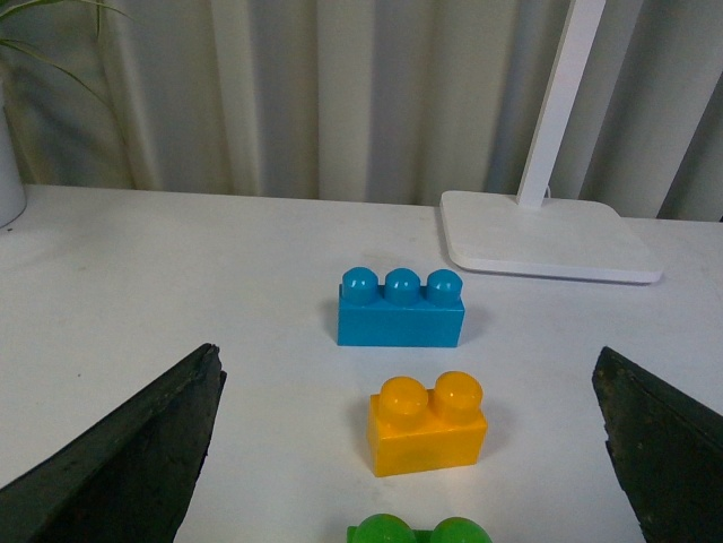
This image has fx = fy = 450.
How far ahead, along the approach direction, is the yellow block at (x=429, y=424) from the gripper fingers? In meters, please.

0.096 meters

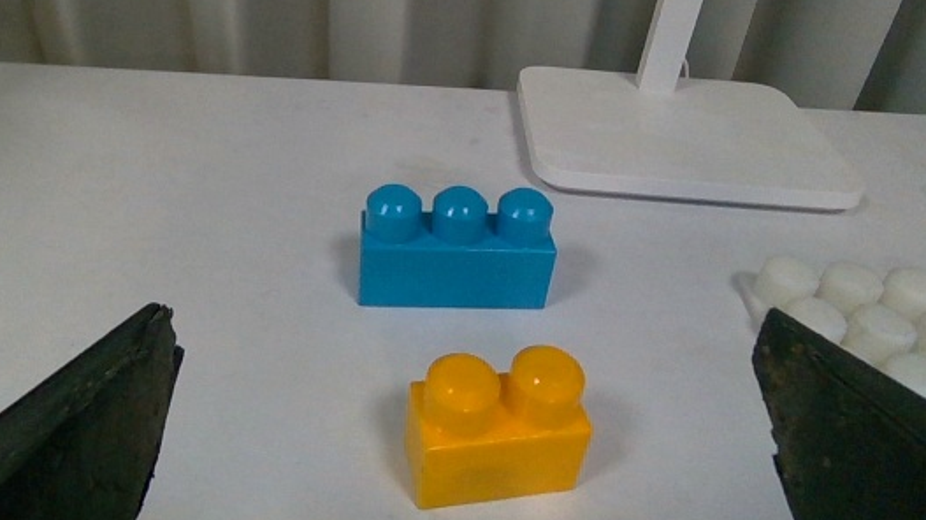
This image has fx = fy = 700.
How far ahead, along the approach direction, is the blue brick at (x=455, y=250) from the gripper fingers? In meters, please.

0.202 meters

